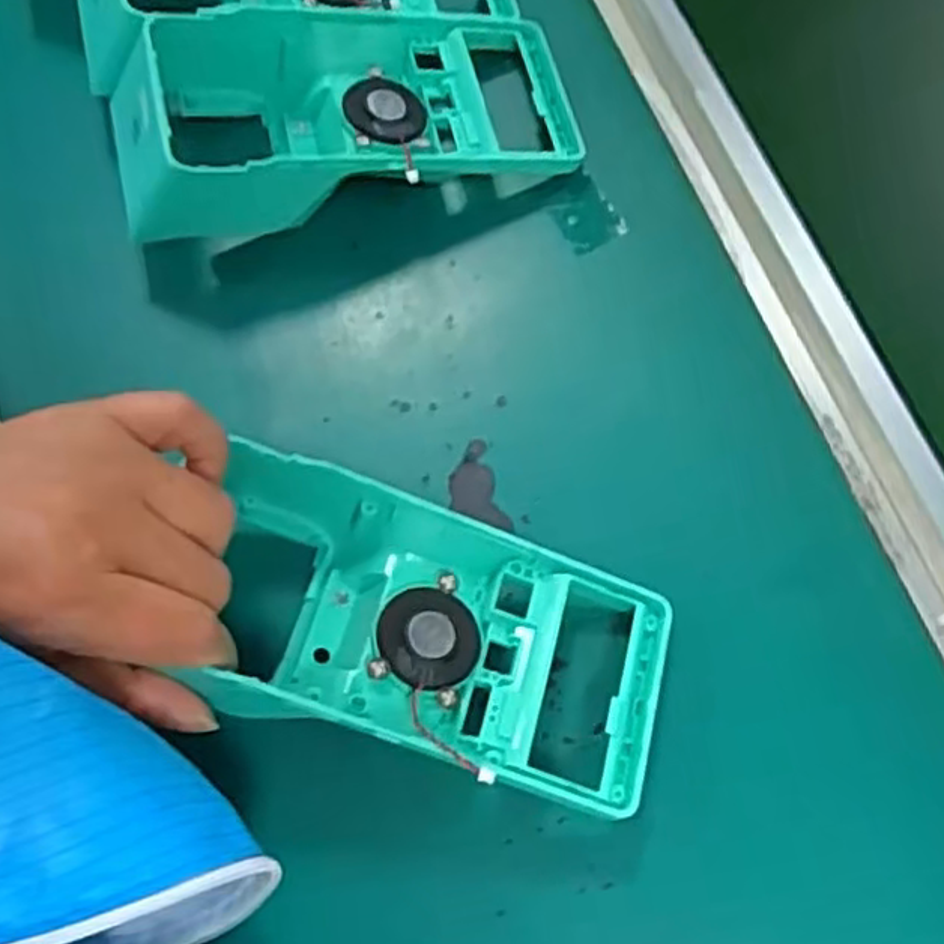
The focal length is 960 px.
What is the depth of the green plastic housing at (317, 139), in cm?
39.7
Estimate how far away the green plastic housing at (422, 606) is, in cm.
32.1
